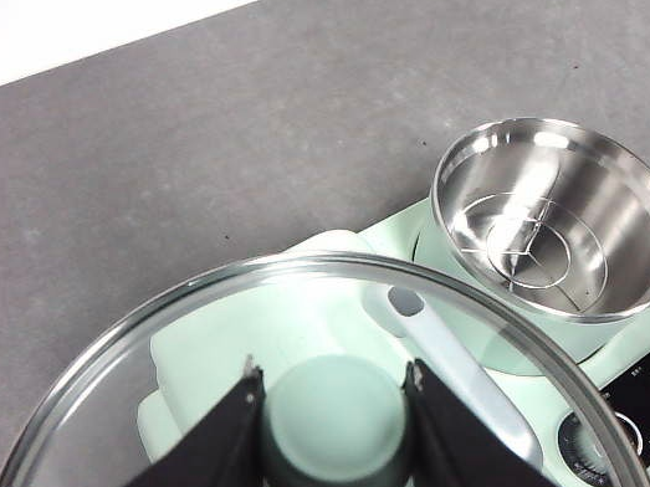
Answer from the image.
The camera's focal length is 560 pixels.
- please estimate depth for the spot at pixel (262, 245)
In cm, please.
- ~49.6 centimetres
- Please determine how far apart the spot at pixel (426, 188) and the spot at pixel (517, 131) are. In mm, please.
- ~152 millimetres
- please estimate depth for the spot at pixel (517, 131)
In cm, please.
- ~39.5 centimetres
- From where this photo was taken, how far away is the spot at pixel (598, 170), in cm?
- ~40.0 centimetres
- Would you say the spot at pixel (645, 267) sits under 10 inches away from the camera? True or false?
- false
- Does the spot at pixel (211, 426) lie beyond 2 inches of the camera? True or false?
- true
